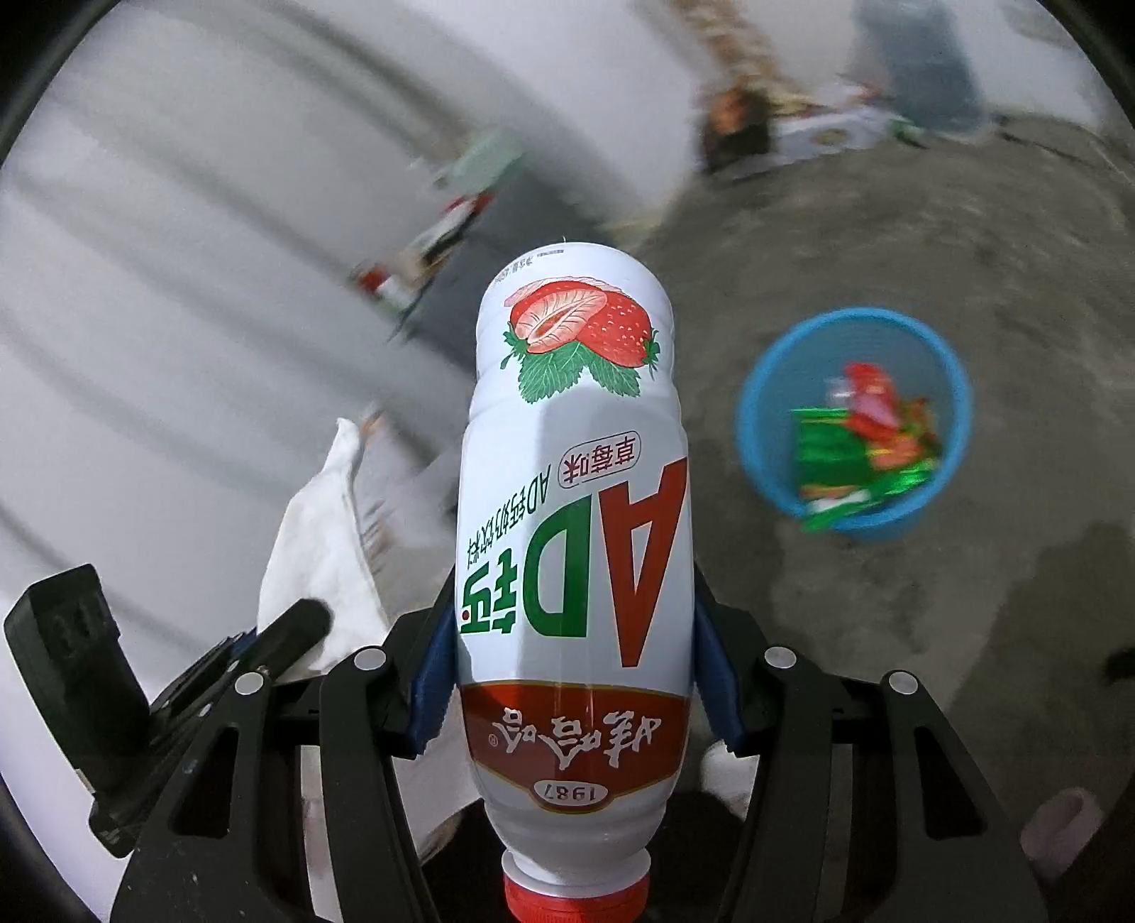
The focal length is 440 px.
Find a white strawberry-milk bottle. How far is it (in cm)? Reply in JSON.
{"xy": [573, 591], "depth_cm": 8.0}
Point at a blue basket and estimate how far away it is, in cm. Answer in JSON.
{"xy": [789, 376], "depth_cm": 45.2}
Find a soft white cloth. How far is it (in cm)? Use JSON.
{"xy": [317, 559], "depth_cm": 15.5}
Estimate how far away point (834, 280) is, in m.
0.654
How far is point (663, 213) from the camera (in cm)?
114.5
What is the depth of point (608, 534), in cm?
8.4
